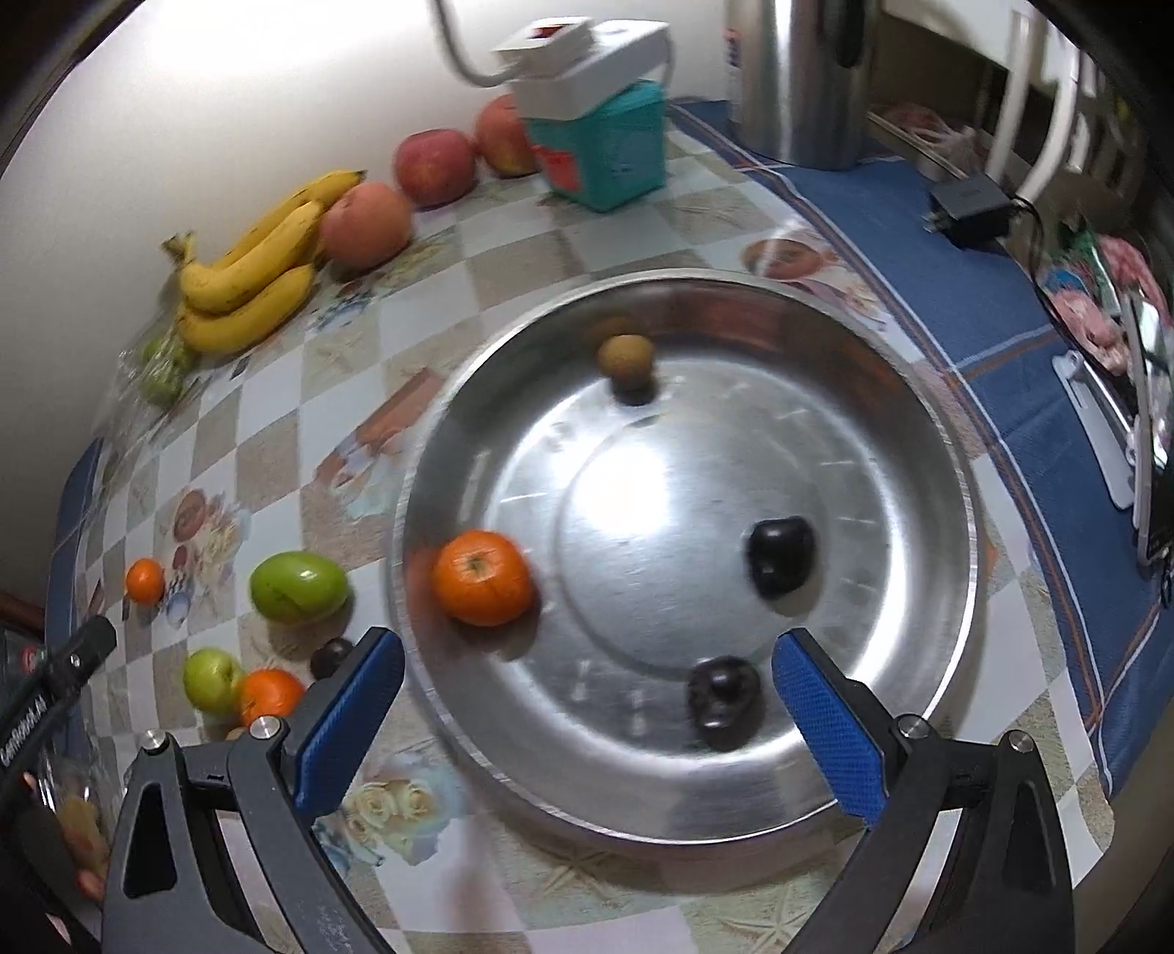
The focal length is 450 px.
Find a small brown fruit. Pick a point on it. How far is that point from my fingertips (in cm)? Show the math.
Where the fingertips would meet: at (588, 628), depth ≈ 12.9 cm
Small brown fruit: at (624, 358), depth ≈ 18.5 cm
Forward = object depth - fingertip depth = 18.5 - 12.9 = 5.6 cm
Right of the fingertips ≈ 1.6 cm
Down from the fingertips ≈ -9.9 cm
Total distance = √(forward² + right² + down²) = √(5.6² + 1.6² + (-9.9)²) = 11.5 cm
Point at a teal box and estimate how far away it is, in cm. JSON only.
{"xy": [610, 144], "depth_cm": 20.8}
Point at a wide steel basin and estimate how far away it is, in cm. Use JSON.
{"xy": [947, 470], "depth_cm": 13.4}
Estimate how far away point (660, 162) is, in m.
0.240
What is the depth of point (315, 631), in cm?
18.8
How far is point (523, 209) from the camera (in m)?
0.274
